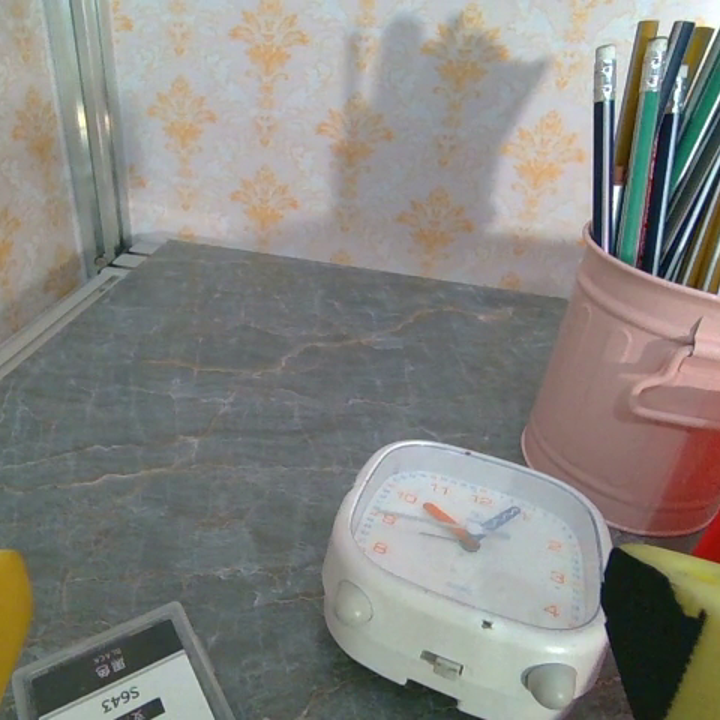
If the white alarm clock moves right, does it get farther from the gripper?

Yes

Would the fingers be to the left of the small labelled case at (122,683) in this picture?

No

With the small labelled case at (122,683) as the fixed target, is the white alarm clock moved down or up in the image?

Down

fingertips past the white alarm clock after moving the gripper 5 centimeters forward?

No

